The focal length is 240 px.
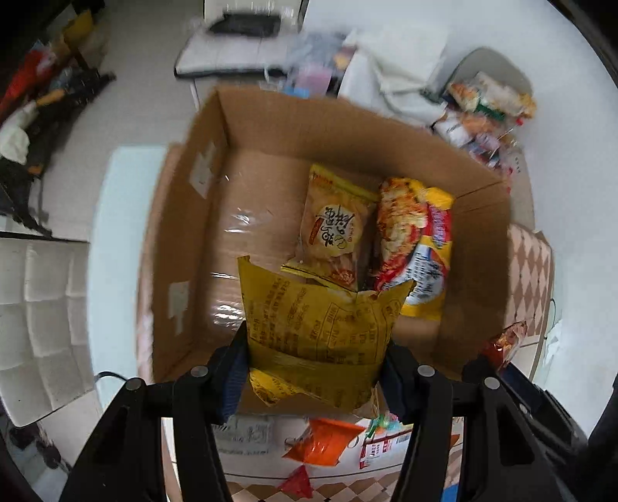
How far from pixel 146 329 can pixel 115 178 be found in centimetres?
23.7

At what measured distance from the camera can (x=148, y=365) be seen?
12.7 cm

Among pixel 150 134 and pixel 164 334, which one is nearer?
pixel 164 334

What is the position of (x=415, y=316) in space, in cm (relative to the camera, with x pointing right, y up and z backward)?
(12.3, -6.4, -25.3)

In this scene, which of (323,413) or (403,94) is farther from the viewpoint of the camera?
(403,94)

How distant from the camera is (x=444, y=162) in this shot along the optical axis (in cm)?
21.3

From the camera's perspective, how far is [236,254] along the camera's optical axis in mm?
242

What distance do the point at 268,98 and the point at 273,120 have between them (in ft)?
0.100

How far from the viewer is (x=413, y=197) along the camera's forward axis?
0.250 m

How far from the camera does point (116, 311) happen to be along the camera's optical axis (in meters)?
0.222

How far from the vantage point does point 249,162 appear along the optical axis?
0.806ft

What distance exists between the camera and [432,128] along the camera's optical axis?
0.680 m

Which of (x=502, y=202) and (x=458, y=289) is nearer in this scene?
(x=502, y=202)

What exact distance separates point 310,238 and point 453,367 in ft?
0.819

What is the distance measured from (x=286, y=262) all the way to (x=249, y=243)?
4.4 cm

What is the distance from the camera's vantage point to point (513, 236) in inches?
7.81

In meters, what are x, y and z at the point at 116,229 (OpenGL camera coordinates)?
(-0.246, 0.042, -0.225)

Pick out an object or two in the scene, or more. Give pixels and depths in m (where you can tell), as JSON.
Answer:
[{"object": "yellow noodle packet", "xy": [417, 243], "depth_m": 0.240}, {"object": "tan cracker packet", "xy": [334, 232], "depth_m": 0.229}, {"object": "yellow snack packet", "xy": [317, 328]}, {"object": "open cardboard box", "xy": [270, 120], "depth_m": 0.194}]
